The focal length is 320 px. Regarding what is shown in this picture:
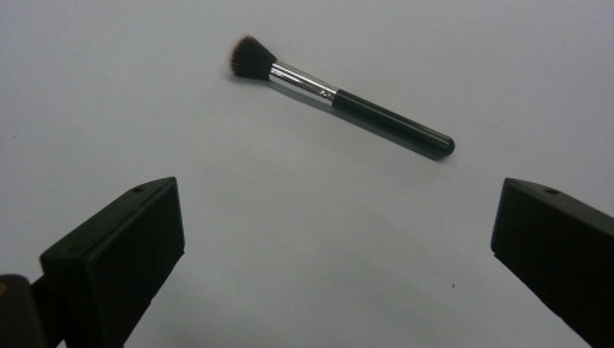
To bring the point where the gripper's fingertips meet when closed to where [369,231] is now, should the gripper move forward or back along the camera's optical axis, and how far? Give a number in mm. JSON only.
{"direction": "forward", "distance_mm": 56}

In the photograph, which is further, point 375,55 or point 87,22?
point 87,22

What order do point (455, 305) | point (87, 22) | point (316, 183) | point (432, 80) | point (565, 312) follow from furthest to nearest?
point (87, 22)
point (432, 80)
point (316, 183)
point (455, 305)
point (565, 312)

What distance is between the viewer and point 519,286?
154 mm

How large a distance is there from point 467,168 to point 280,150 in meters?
0.11

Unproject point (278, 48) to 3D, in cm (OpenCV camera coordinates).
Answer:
(-2.0, -8.8, 22.2)

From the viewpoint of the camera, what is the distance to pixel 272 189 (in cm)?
18.1

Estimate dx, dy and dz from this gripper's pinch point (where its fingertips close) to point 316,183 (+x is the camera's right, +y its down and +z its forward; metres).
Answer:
(-0.003, -0.001, 0.069)

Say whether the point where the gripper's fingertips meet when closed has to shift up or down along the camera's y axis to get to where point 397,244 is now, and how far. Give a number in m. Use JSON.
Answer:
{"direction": "down", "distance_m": 0.031}

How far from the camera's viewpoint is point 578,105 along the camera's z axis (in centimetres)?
19.2

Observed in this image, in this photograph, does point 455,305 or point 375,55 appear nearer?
point 455,305

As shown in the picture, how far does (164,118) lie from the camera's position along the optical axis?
0.20 meters

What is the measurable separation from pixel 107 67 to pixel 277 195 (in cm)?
16.0

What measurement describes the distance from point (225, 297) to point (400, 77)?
0.17m

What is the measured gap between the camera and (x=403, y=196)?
6.90 inches

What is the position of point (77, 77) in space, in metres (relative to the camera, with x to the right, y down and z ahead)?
(-0.162, -0.068, 0.221)

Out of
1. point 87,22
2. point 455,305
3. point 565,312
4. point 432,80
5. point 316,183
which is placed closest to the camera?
point 565,312

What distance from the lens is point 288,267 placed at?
0.16 m

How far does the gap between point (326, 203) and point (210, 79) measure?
0.12 metres

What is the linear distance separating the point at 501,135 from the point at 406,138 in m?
0.06

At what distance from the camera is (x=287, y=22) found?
232 millimetres

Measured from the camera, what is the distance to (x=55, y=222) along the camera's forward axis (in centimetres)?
18.0

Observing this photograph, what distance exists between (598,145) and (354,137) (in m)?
0.14

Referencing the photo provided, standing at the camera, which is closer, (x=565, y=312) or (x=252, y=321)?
(x=565, y=312)

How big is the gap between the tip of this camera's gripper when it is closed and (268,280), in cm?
7.5

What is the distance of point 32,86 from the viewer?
0.22m

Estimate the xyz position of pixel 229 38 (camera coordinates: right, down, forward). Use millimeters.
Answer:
(-56, -99, 229)
